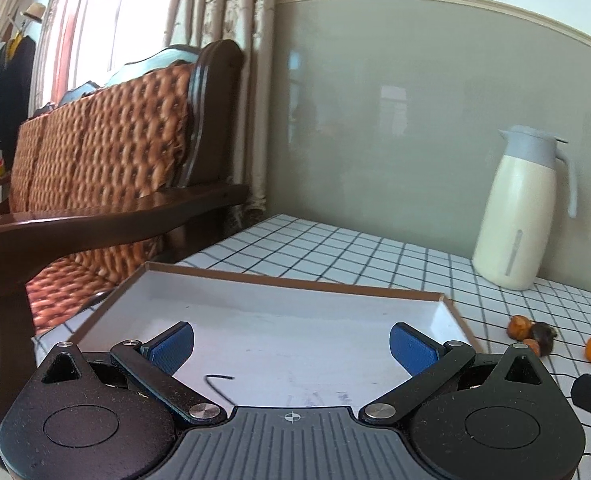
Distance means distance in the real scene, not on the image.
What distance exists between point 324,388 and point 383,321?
0.365ft

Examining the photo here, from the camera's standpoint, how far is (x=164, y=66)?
59.9 centimetres

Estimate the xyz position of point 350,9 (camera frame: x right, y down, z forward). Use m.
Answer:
(0.123, -0.515, 0.510)

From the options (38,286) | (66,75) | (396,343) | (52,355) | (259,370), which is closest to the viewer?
(52,355)

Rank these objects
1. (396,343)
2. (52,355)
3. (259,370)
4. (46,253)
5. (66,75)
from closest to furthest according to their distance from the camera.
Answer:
(52,355), (396,343), (259,370), (46,253), (66,75)

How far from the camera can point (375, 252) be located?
512mm

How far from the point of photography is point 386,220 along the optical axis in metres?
0.613

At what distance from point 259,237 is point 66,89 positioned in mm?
1726

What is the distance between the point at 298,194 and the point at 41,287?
0.671 m

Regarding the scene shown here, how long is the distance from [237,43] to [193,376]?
25.61 inches

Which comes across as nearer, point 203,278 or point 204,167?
point 203,278

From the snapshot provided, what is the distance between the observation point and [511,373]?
7.3 cm

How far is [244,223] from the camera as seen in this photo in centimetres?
71.1

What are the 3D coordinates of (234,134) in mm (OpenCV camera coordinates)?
(-138, -242, 643)

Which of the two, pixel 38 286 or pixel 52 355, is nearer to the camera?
pixel 52 355

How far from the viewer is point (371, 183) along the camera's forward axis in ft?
1.998

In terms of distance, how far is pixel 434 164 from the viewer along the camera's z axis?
0.539m

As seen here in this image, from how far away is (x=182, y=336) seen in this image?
11.6 cm

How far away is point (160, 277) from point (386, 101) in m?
0.526

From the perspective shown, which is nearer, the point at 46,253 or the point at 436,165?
the point at 46,253

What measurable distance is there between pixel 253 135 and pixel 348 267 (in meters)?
0.387

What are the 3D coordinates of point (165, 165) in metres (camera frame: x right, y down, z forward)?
(-0.261, -0.153, 0.549)

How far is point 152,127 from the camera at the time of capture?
565 mm
